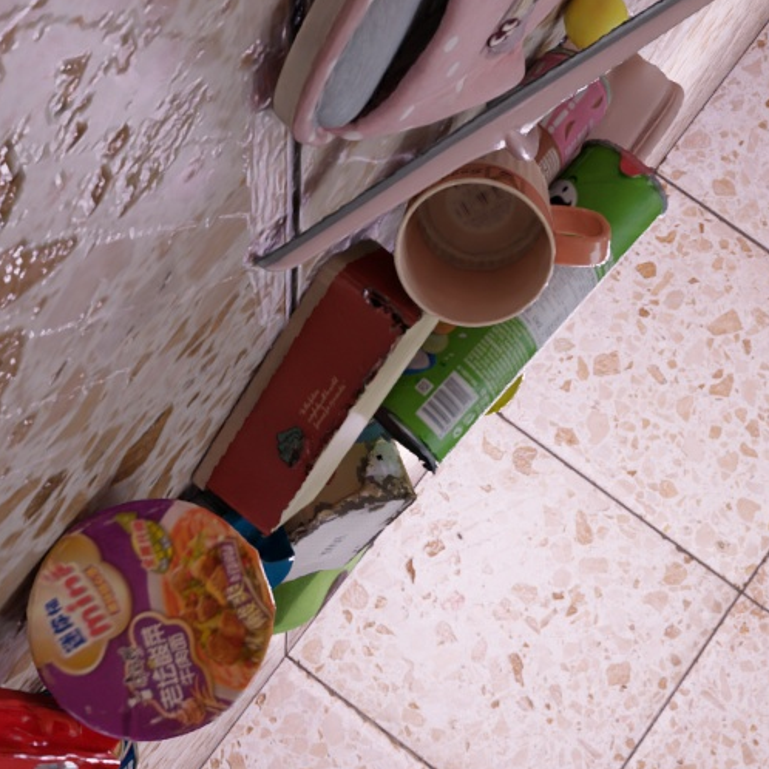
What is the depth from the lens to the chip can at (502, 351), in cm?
90.6
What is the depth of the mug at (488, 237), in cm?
78.7
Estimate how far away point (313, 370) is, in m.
0.784
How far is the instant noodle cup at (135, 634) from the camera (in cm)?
69.2
